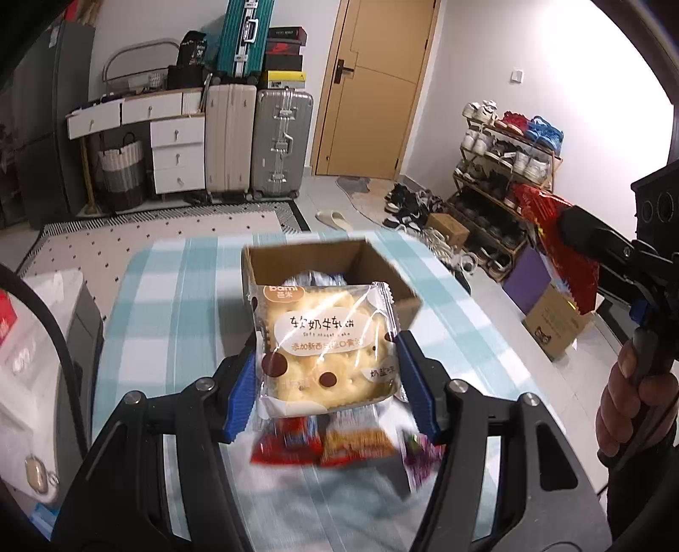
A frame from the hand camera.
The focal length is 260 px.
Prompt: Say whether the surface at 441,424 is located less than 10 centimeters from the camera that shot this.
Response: yes

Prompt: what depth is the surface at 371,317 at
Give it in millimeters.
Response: 114 millimeters.

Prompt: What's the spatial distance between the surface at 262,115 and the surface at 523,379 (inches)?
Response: Best guess: 77 inches.

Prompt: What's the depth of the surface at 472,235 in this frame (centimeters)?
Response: I'd estimate 190 centimeters.

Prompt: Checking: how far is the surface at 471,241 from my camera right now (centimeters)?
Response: Maybe 193 centimeters.

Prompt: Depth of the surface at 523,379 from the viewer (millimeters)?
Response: The depth is 416 millimeters.

